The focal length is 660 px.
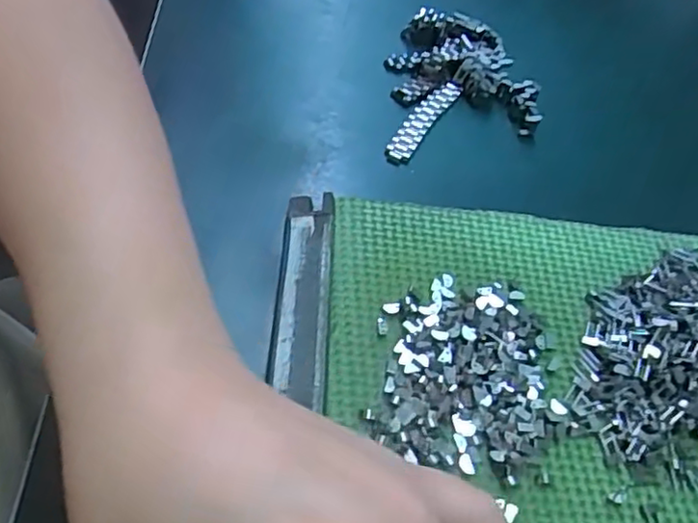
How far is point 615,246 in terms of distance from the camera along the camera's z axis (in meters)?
0.306

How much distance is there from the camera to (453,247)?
29.0cm

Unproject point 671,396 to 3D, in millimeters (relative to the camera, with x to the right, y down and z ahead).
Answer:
(120, 50, 254)

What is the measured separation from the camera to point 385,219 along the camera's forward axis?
291 mm

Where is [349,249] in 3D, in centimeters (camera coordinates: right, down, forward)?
(0.0, -0.5, 27.8)

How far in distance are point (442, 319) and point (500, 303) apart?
0.029 meters

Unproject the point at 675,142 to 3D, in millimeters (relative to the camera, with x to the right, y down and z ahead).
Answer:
(206, -76, 426)

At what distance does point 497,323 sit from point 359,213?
76 millimetres

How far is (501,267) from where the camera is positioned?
0.943ft

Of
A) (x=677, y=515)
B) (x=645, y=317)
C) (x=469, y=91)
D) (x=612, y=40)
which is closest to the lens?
(x=677, y=515)

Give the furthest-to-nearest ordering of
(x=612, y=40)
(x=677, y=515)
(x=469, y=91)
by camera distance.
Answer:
(x=612, y=40), (x=469, y=91), (x=677, y=515)

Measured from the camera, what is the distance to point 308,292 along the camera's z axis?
25.2 cm

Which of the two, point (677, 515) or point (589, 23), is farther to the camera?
point (589, 23)

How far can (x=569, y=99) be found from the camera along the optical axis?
0.407 metres

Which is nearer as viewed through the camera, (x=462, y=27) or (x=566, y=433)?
(x=566, y=433)

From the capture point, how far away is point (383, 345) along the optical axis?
9.90 inches

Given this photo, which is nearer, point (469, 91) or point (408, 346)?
point (408, 346)

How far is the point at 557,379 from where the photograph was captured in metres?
0.255

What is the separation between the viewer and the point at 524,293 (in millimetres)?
278

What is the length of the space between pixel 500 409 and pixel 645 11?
14.53 inches

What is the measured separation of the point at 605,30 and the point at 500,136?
16.0cm

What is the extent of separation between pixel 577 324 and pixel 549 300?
0.047ft

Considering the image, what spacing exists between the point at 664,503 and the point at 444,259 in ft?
0.391
